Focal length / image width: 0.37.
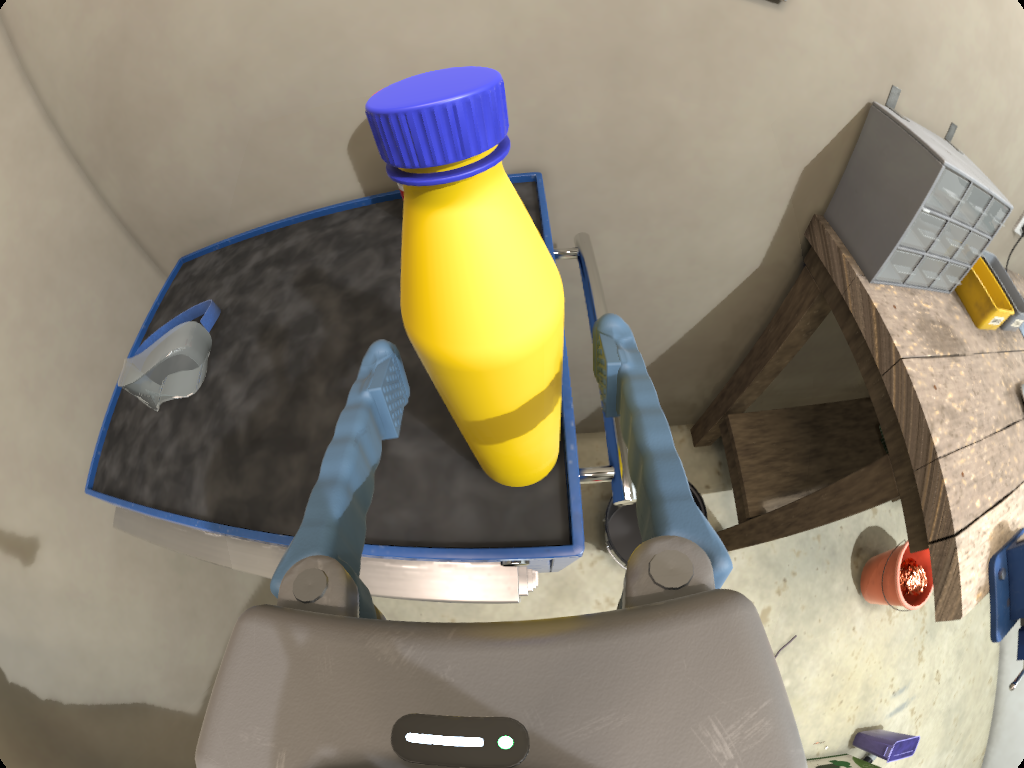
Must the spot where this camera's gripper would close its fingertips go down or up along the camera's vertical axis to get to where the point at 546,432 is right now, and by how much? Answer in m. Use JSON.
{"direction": "down", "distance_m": 0.038}

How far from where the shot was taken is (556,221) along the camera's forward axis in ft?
1.778

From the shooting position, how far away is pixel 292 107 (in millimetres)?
339

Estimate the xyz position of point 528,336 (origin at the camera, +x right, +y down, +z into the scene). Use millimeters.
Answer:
(5, -15, 123)

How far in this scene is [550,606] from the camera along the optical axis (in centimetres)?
103.0

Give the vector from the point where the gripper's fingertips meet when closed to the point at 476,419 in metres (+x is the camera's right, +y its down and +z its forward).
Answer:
(-0.009, 0.027, -0.010)

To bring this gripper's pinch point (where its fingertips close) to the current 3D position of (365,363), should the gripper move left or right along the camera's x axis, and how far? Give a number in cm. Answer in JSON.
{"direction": "left", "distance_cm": 5.7}

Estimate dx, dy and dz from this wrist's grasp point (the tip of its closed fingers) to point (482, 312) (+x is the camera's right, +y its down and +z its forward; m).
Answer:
(-0.002, -0.009, -0.065)

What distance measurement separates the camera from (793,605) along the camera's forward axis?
2.945ft

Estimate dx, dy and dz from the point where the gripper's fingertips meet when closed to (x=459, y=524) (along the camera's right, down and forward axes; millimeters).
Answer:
(-31, 114, 89)

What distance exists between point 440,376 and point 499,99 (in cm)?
9.6

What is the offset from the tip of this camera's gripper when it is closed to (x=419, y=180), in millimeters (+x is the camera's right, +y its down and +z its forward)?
(-15, -36, -96)

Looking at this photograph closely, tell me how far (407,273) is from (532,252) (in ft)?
0.127

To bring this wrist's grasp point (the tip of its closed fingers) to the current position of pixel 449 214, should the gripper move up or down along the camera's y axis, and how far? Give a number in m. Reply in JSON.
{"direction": "up", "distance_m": 0.032}

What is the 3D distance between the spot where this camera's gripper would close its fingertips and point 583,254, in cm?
35.3

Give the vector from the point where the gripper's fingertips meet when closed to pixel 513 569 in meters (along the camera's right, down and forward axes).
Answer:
(0.008, 0.156, 0.098)

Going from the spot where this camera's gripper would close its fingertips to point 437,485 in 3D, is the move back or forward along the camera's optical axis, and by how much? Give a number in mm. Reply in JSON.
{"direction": "forward", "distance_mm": 105}

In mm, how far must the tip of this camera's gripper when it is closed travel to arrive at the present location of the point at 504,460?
67

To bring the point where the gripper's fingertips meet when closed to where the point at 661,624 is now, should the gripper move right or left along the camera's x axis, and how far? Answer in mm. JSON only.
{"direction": "right", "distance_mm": 30}

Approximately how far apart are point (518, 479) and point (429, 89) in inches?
8.95
